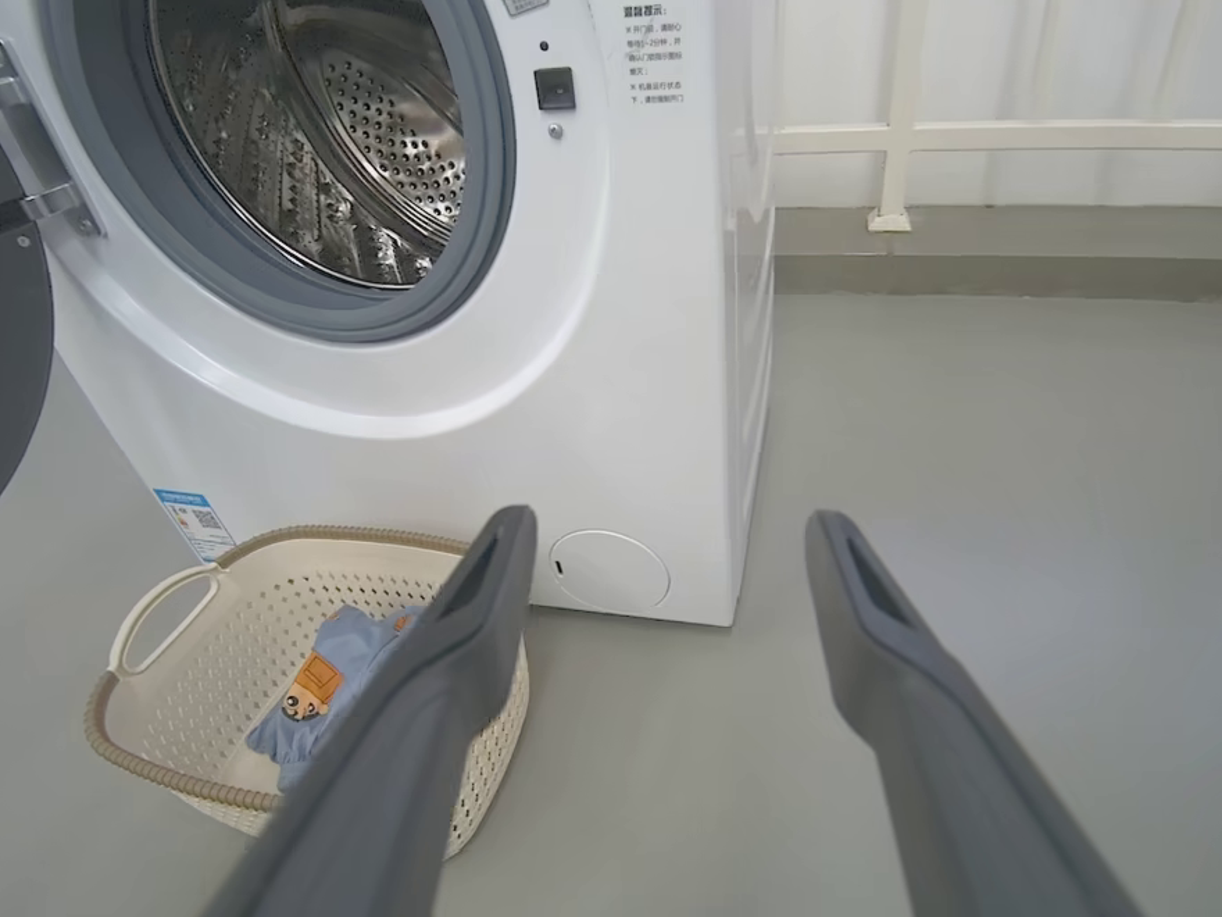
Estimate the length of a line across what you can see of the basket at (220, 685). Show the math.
Real size ≈ 21.7 cm
Endpoints: (150, 780), (339, 528)
Apparent size = √((339 - 150)² + (780 - 528)²) = 315 px
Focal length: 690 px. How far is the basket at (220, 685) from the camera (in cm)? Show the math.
Depth = focal length · real size / apparent size = 690 · 21.7 / 315 = 47.5 cm
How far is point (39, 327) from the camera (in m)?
0.470
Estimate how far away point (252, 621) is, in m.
0.573
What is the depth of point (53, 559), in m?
0.777
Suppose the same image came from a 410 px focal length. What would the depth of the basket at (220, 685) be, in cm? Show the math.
Depth = focal length · real size / apparent size = 410 · 21.7 / 315 = 28.2 cm
